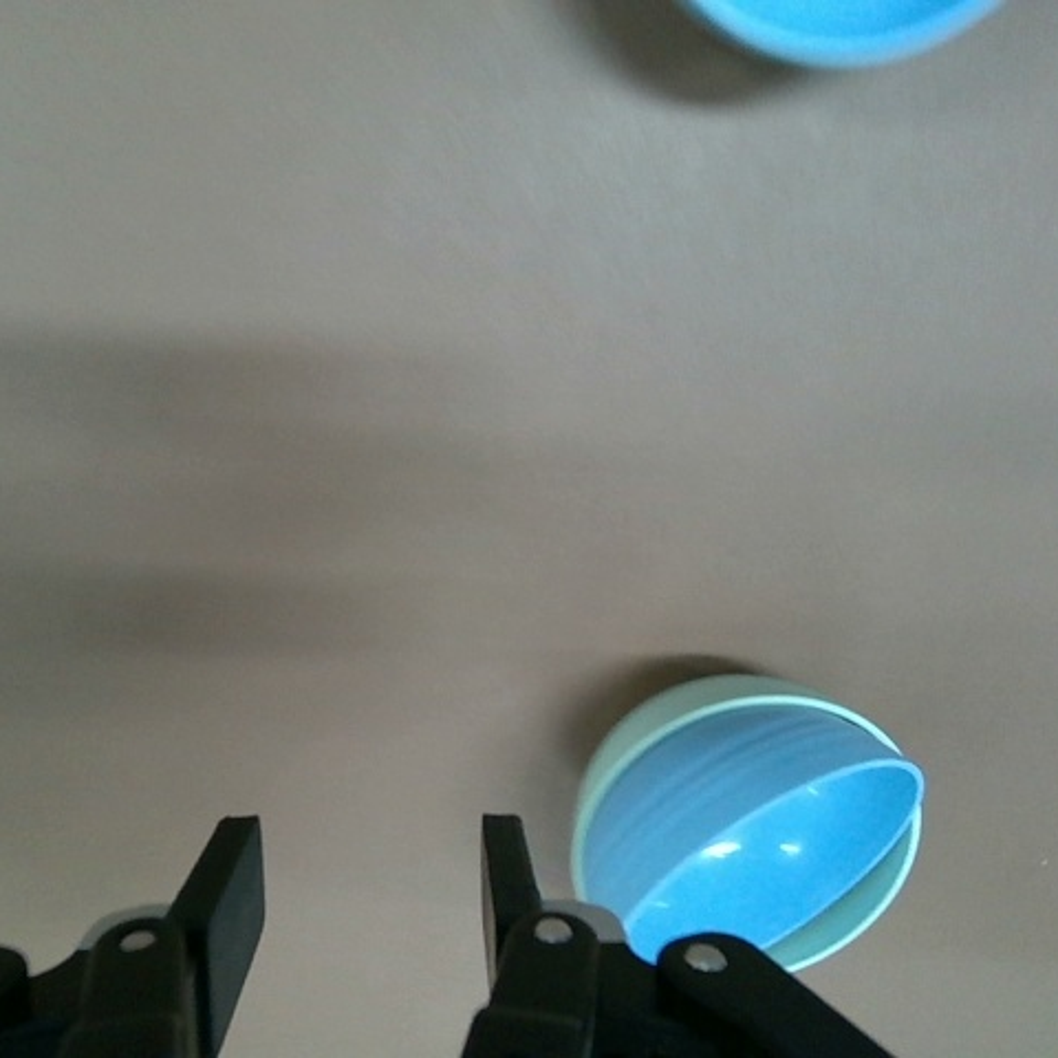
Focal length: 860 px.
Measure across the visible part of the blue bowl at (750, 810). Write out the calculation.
Physical span ≈ 12.4 cm
Opposite edges: (577, 812), (917, 828)
Span in the image = √((917 - 577)² + (828 - 812)²) = 340 px
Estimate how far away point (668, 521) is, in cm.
33.8
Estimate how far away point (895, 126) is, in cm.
29.2
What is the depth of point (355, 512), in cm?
33.4
